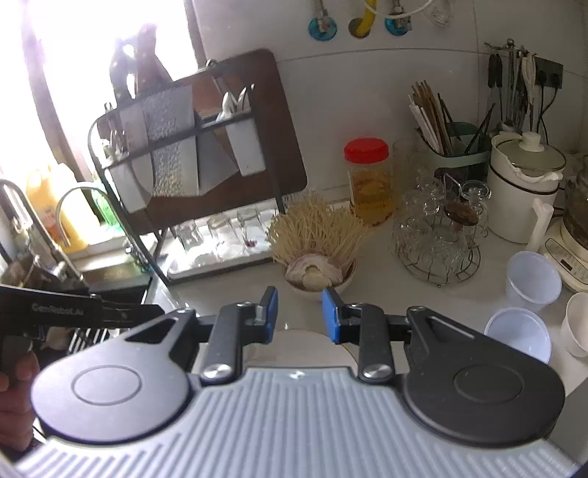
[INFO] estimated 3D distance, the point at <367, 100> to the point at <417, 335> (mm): 547
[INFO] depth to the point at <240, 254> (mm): 555
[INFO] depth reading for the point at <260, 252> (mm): 539
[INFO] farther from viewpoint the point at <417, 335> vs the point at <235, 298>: point at <235, 298>
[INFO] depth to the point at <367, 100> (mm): 517
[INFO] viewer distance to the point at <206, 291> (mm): 509
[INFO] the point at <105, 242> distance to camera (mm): 677
